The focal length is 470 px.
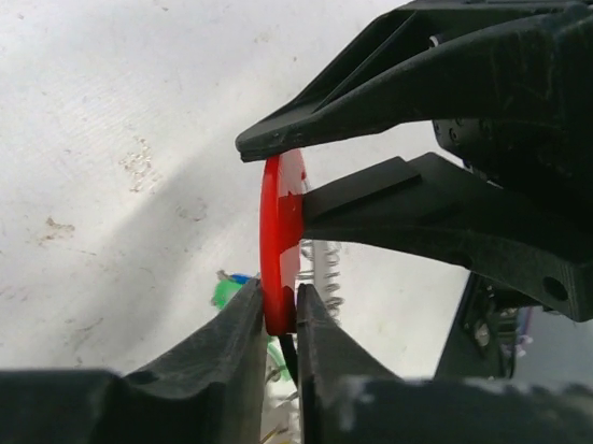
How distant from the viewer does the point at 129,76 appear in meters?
0.314

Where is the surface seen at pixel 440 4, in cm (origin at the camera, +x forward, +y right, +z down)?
(14.6, 4.5, -6.8)

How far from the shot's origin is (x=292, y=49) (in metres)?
0.439

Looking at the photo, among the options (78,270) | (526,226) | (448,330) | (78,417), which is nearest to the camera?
(78,417)

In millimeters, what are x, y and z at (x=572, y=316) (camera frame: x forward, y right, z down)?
(127, 76, 26)

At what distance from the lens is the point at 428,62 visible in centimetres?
12.0

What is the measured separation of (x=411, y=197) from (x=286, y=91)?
0.901 feet

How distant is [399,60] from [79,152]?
0.667 feet

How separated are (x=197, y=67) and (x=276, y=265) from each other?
0.267 meters

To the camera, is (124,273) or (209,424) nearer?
(209,424)

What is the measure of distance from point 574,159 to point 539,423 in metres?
0.108

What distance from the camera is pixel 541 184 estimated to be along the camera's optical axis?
0.452ft

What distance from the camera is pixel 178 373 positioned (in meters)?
0.074

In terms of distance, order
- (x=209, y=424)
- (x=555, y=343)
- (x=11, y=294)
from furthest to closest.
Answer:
(x=555, y=343)
(x=11, y=294)
(x=209, y=424)

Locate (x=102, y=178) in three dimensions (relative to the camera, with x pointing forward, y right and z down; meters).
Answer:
(0.286, -0.118, -0.026)

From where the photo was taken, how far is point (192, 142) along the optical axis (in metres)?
0.337

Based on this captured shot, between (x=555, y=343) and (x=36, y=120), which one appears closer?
(x=36, y=120)

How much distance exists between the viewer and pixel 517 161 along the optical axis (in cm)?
14.5

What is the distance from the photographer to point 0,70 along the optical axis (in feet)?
0.848

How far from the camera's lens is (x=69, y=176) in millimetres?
272

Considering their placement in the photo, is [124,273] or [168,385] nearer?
[168,385]

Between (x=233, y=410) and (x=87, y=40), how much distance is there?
0.957ft

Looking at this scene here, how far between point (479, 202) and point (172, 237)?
0.211 meters
